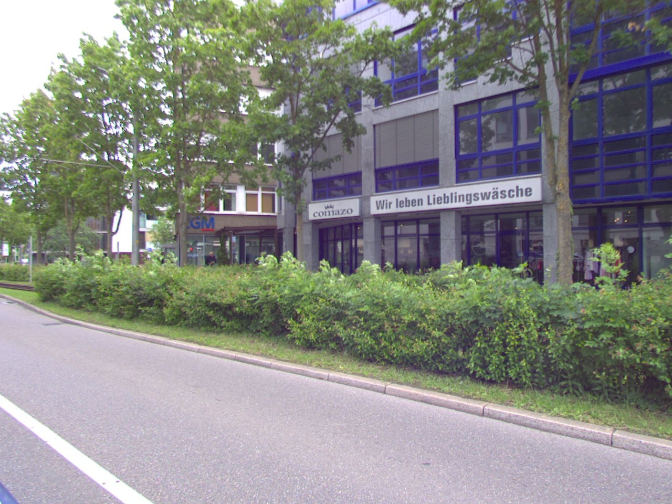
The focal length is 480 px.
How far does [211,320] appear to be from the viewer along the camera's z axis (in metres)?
9.50

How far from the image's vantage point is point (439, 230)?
21.1 meters

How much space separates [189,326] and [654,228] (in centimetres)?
1415

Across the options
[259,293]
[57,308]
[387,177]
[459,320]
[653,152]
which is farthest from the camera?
[387,177]

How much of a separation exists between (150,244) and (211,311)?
5763 cm

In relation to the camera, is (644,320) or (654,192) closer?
(644,320)

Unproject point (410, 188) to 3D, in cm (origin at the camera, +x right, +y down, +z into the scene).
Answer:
(288, -239, 1818)

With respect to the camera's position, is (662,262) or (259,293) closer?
(259,293)

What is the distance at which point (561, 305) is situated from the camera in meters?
5.16

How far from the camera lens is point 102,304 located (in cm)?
1294

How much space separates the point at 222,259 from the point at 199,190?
717 cm

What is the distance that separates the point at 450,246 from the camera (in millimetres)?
16779

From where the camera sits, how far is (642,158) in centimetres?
1312

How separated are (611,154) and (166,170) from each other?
2103cm

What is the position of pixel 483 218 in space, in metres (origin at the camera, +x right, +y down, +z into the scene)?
(6.02, -1.32, 19.08)

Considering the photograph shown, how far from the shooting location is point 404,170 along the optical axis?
1827cm

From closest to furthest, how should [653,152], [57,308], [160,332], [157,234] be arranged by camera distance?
[160,332]
[653,152]
[57,308]
[157,234]

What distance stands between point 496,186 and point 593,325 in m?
11.6

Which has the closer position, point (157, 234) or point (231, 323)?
point (231, 323)

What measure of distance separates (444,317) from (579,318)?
1.55m

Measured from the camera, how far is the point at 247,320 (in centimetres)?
897

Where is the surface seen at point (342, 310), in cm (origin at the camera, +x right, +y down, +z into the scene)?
(12, 91, 754)

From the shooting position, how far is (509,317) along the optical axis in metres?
5.24
